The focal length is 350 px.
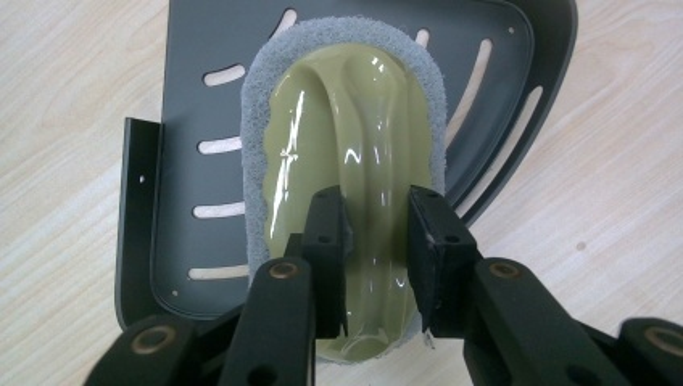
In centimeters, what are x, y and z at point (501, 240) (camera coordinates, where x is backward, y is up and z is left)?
(-23.3, -3.2, -10.7)

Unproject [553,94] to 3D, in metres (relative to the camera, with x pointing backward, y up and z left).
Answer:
(-0.183, 0.052, -0.112)

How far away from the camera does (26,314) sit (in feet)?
0.728

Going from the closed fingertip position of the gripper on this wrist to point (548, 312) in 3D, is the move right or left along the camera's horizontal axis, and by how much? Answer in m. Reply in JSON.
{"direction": "right", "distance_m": 0.026}

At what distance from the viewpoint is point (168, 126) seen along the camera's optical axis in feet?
0.696

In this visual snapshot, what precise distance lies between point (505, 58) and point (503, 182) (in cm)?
8.5

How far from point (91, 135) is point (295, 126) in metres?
0.171

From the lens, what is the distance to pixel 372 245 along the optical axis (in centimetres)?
10.2

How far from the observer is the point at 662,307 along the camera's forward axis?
0.246 meters

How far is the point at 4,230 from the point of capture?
215mm

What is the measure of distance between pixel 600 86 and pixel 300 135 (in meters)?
0.219

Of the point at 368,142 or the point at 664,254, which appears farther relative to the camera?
the point at 664,254

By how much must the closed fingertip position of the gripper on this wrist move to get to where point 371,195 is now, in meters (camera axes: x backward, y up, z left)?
(0.014, 0.007, 0.001)

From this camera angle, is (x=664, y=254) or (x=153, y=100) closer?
(x=153, y=100)

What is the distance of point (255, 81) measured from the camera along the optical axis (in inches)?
4.71

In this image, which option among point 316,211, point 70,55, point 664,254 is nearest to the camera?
point 316,211

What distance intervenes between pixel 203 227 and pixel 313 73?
6.07 inches

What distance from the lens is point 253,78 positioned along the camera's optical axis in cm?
11.9

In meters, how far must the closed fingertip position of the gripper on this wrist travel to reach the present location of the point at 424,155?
0.027

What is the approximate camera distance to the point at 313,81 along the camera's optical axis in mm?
103

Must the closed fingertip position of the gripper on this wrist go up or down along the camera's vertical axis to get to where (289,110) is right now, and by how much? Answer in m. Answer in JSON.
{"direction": "up", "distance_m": 0.034}

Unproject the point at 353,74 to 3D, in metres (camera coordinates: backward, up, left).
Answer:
(-0.099, 0.034, -0.003)

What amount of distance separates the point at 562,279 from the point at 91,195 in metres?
0.315

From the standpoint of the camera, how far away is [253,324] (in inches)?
2.23

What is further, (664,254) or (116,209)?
(664,254)

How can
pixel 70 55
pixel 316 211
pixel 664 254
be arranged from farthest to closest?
1. pixel 664 254
2. pixel 70 55
3. pixel 316 211
